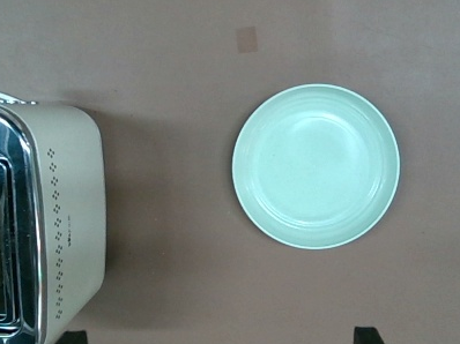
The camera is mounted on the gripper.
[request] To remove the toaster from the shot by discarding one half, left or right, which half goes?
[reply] left
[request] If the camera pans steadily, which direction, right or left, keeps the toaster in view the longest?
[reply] left
